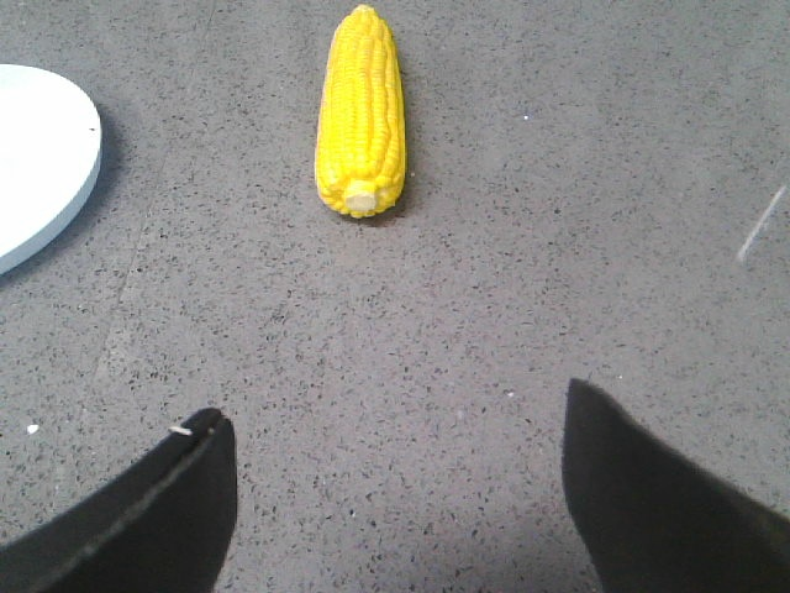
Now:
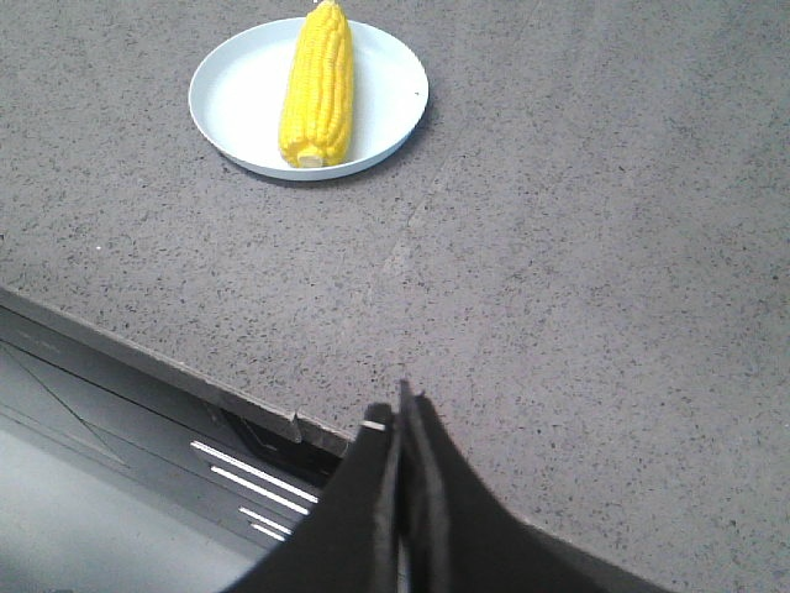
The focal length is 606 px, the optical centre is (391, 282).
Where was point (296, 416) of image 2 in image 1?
out of view
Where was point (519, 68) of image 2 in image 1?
[217, 63]
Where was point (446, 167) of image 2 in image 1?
[155, 208]
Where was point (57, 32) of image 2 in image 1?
out of view
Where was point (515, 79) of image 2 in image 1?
[216, 77]
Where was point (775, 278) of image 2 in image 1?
[558, 212]
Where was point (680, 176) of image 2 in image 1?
[428, 131]
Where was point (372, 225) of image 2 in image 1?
[70, 319]
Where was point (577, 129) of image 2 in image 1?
[302, 113]
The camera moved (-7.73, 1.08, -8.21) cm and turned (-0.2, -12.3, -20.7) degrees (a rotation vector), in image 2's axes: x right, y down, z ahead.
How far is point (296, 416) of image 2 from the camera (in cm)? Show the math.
Same point in image 1: out of view, so can't triangulate
Depth by eye ~ 34.3 cm
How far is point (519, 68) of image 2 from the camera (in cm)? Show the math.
Same point in image 1: (217, 63)
Lens distortion: small
With the camera's turn undone = (217, 63) rotated by (0.2, 12.3, 20.7) degrees = (435, 42)
Disparity in x = 435 - 519 = -84 px
Pixels from centre = 435 - 391 = 44 px
Depth = (focal length * move right - pixels from centre * move ahead) / disparity = (606 * (-7.73) - 44 * (-8.21)) / (-84) = (-4684.38 - (-361.24)) / (-84) = -4323.14 / (-84) = 51.5 cm
